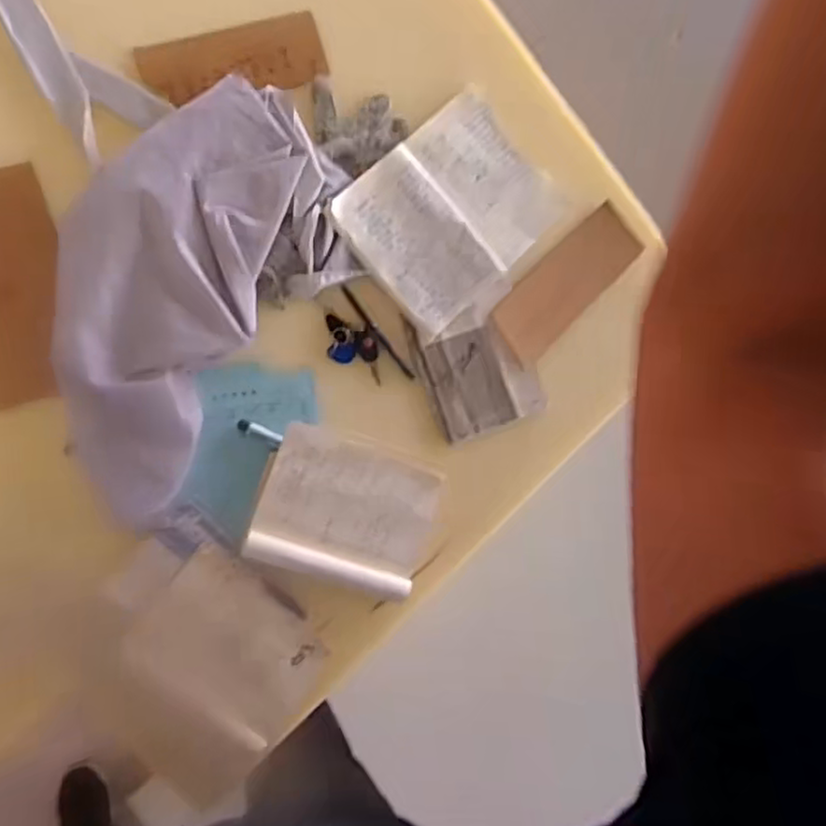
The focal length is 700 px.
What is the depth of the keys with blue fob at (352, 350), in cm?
82.6
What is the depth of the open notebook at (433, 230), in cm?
84.9
